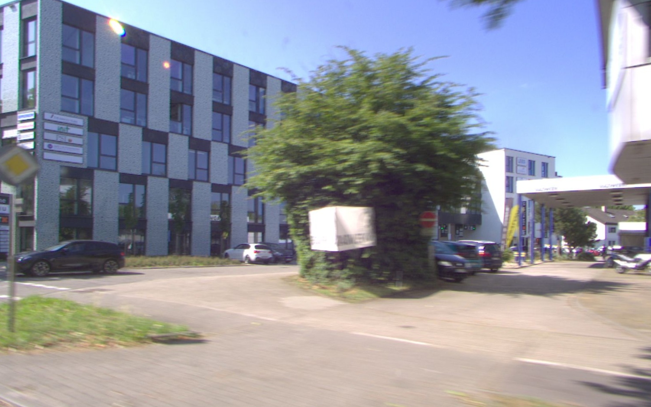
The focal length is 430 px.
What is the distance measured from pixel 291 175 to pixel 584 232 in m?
40.4

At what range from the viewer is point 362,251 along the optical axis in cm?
1497

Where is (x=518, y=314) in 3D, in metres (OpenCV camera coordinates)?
(4.22, 2.33, 9.17)

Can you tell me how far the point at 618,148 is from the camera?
508 inches

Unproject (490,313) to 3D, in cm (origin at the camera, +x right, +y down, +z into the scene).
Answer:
(360, 230, 915)

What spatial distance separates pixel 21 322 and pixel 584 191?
1101 inches

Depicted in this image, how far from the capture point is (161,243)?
35702 millimetres

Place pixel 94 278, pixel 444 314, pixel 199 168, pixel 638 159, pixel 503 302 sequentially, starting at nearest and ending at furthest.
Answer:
pixel 444 314 < pixel 503 302 < pixel 638 159 < pixel 94 278 < pixel 199 168

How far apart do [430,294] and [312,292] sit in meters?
3.45

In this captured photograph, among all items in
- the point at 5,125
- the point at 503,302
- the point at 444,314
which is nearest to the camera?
the point at 444,314

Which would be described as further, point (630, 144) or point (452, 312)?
point (630, 144)

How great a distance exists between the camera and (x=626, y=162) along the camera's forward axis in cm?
1370

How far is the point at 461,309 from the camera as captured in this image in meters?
9.71

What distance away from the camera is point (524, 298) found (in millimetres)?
11779

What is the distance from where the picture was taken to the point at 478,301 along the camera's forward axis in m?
11.1

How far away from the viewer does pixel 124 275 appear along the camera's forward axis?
18184 mm

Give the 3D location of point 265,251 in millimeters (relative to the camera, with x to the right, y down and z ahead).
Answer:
(-4219, 3207, 29608)

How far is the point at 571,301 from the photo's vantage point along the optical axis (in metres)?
11.4

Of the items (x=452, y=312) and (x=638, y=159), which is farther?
(x=638, y=159)

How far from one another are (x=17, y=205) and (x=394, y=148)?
2975 cm

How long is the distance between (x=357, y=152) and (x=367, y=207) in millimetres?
1702

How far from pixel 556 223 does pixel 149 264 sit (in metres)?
39.1

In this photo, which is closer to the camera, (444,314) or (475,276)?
(444,314)
